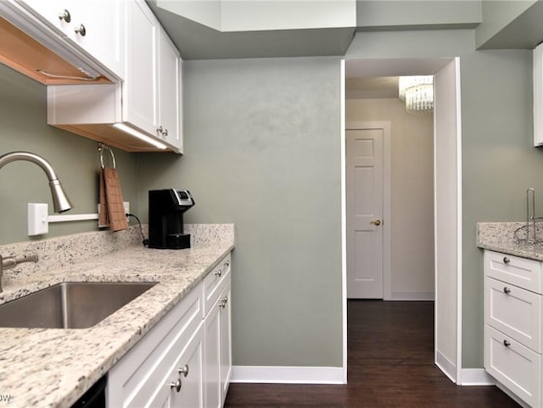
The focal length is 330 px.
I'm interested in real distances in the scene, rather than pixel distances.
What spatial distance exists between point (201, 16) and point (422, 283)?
3.59 meters

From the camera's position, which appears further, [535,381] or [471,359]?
[471,359]

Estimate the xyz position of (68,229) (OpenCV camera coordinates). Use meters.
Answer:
(-0.89, 0.11, 1.44)

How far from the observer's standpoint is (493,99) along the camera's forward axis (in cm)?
217

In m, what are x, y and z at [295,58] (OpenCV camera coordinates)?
(0.16, -0.95, 2.19)

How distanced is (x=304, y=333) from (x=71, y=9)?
80.4 inches

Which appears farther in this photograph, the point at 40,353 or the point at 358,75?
the point at 358,75

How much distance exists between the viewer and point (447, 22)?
2.07 m

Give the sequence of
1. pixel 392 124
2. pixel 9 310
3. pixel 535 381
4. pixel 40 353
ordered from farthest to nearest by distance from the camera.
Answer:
pixel 392 124 → pixel 535 381 → pixel 9 310 → pixel 40 353

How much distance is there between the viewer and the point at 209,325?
149cm

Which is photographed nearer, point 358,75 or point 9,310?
point 9,310

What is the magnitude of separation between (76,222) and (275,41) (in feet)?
4.82

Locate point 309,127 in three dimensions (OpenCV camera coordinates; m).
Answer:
(0.25, -0.50, 2.19)

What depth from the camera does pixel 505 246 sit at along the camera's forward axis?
6.49 ft

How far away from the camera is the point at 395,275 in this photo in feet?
13.0

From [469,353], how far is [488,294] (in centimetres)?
41

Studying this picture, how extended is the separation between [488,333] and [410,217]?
77.3 inches

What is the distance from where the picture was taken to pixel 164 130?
1778mm

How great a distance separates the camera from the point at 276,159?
2.20 meters

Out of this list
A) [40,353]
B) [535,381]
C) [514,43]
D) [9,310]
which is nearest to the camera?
[40,353]

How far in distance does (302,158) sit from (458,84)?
1094mm

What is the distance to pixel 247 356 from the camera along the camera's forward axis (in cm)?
220

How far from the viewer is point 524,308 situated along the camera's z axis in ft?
5.92
